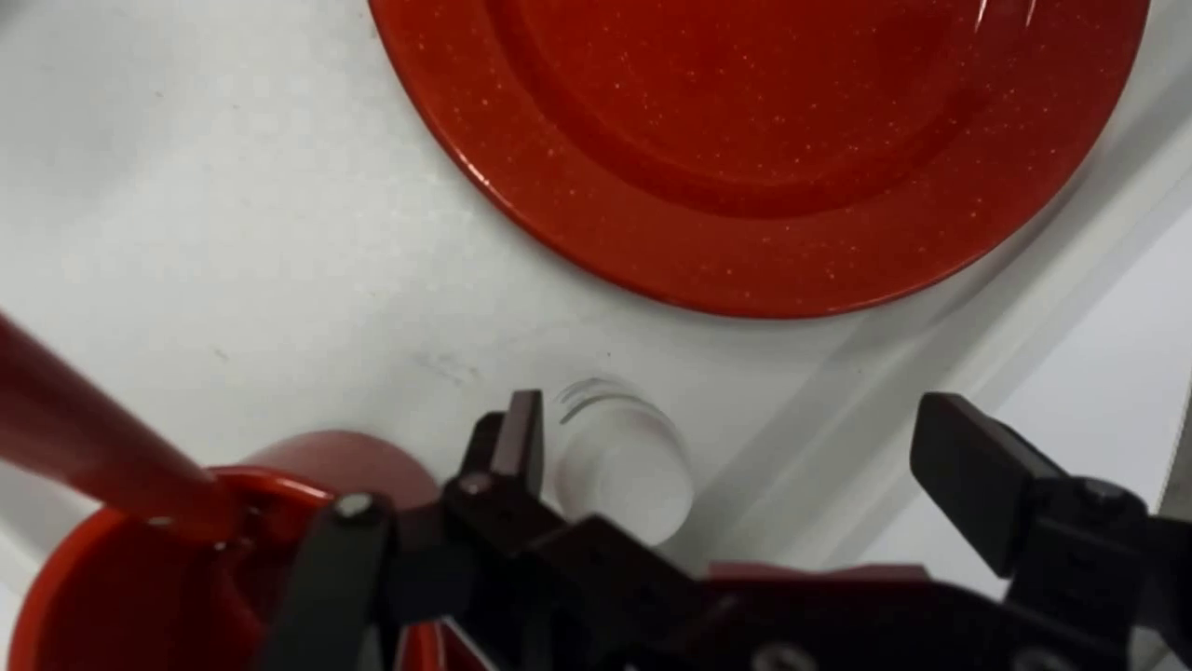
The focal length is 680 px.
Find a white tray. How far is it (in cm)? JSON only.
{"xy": [278, 279], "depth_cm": 23.0}
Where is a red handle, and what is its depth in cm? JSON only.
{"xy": [102, 446], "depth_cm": 10.0}
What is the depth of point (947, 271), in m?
0.22
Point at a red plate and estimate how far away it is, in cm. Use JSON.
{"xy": [745, 140], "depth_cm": 23.6}
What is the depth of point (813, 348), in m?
0.24
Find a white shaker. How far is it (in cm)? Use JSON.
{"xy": [626, 470], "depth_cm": 17.2}
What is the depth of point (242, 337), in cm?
23.0
